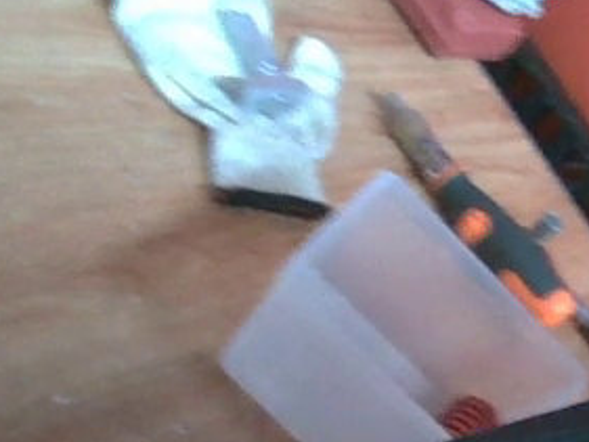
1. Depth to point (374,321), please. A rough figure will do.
17 in, roughly.
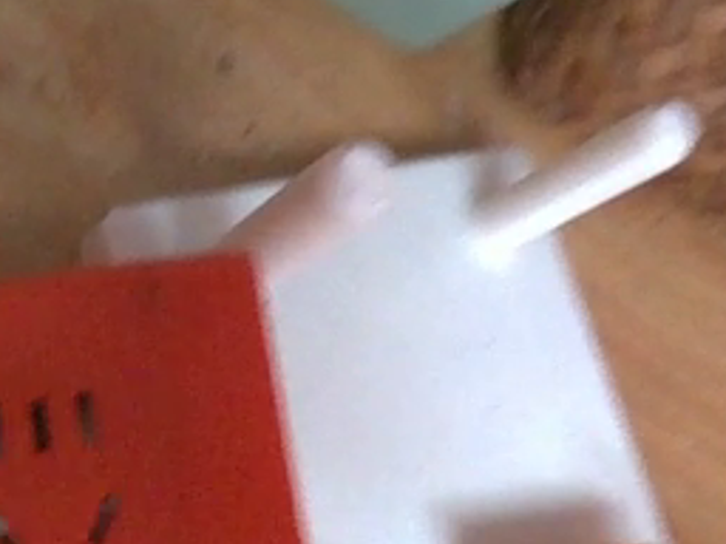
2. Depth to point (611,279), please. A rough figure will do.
12 in, roughly.
